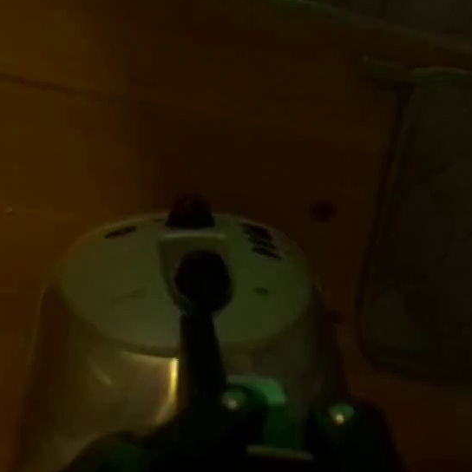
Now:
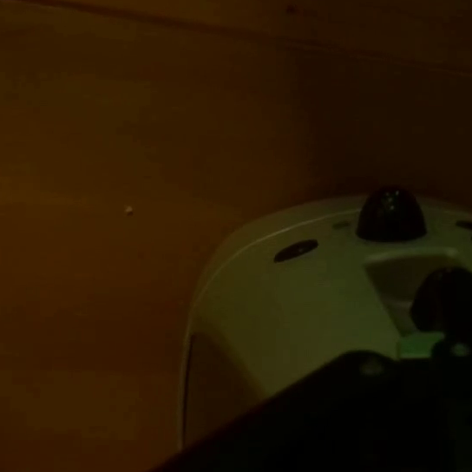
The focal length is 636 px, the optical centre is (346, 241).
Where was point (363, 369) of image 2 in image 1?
on the gripper
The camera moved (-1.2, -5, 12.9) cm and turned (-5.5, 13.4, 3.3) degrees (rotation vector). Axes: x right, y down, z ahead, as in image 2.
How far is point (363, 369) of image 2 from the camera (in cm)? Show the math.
Same point in image 1: it moves with the camera, so can't triangulate
Depth by eye: about 11.8 cm
